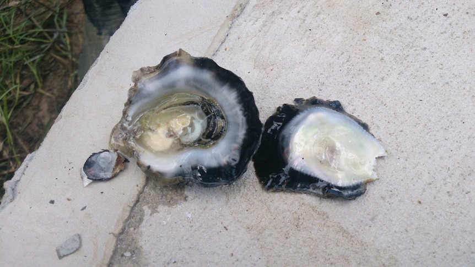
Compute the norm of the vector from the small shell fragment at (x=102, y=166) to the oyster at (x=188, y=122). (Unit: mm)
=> 72 millimeters
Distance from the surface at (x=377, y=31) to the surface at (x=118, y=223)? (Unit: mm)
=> 234 millimeters
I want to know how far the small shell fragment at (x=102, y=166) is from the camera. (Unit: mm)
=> 347 millimeters
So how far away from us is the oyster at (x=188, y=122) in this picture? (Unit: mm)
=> 329 millimeters
